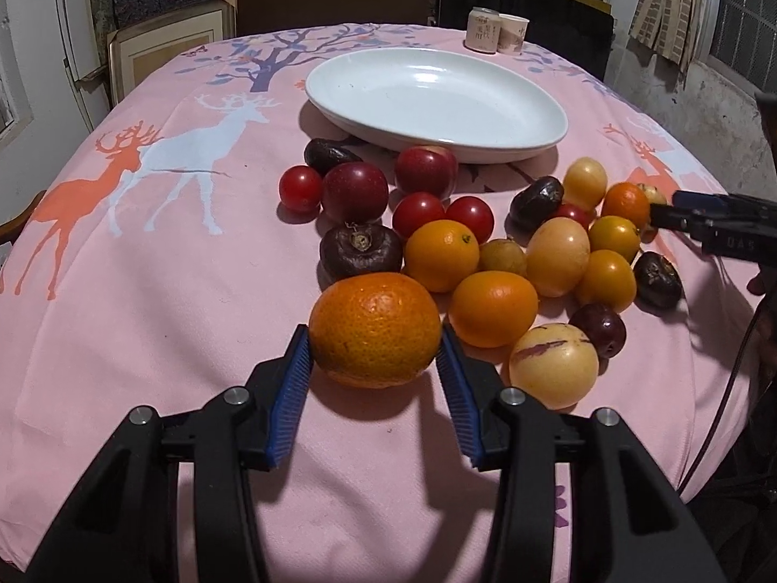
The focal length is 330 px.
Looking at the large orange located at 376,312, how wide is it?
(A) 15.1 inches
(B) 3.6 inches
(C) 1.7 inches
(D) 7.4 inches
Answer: C
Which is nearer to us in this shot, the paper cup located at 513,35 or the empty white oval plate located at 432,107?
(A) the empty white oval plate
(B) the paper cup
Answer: A
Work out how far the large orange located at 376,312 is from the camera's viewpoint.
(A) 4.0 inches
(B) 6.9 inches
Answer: A
